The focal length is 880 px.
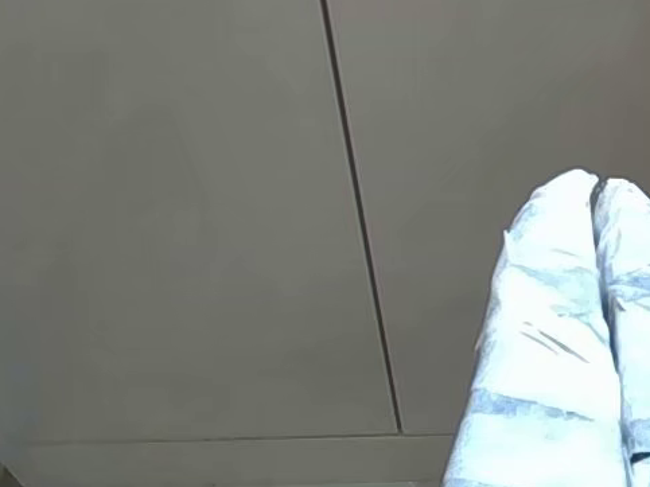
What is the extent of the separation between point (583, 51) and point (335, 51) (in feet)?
0.632

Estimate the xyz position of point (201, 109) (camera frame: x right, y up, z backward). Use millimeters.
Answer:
(-97, 111, -759)

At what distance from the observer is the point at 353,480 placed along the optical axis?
1186 mm

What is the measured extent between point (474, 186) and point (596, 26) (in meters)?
0.191

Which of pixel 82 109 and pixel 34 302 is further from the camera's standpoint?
pixel 34 302

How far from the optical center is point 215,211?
2.774 ft

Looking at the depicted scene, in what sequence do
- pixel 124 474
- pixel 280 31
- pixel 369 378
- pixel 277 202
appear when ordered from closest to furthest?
pixel 280 31 < pixel 277 202 < pixel 369 378 < pixel 124 474

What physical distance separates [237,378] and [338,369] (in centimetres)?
11.9

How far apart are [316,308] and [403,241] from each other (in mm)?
138

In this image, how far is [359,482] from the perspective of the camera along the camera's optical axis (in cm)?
118.4

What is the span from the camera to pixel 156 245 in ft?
2.923

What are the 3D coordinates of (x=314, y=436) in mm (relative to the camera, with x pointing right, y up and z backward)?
(-11, -238, -1114)

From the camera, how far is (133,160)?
814 millimetres

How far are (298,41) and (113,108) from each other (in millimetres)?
175

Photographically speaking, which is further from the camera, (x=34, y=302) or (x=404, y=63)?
(x=34, y=302)

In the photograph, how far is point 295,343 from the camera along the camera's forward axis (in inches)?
38.42

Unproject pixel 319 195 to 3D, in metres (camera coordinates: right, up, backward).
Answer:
(-0.002, 0.044, -0.812)

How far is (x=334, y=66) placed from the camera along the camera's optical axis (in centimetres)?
70.8

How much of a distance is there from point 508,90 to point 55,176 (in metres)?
0.410

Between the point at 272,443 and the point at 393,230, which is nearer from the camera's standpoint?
the point at 393,230

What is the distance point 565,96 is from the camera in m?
0.691

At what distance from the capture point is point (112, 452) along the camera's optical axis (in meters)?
1.196

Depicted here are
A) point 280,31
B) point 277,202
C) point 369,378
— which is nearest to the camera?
point 280,31
